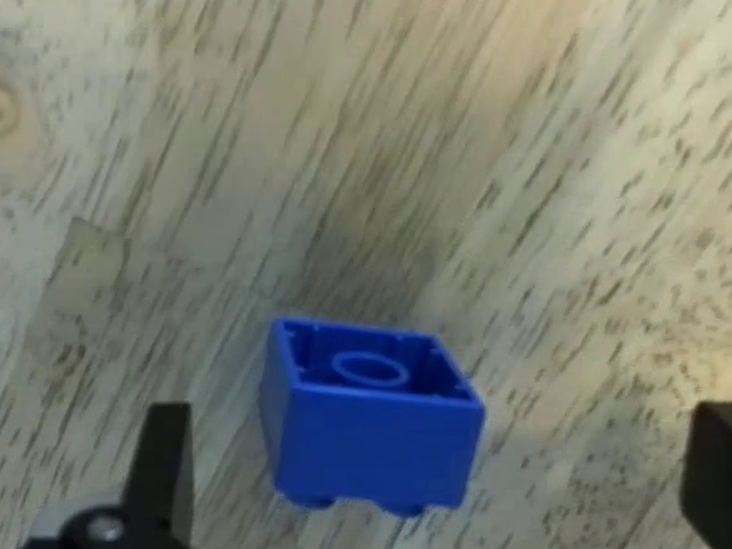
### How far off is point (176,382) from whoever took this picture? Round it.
17 centimeters

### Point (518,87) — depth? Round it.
16 centimeters

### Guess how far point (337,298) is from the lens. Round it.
17 centimeters

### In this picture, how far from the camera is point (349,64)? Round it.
16 centimeters

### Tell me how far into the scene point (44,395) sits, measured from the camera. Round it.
17 centimeters

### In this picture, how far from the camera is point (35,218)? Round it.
16 centimeters

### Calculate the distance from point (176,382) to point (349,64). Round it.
7 centimeters

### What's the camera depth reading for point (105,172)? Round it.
16 centimeters

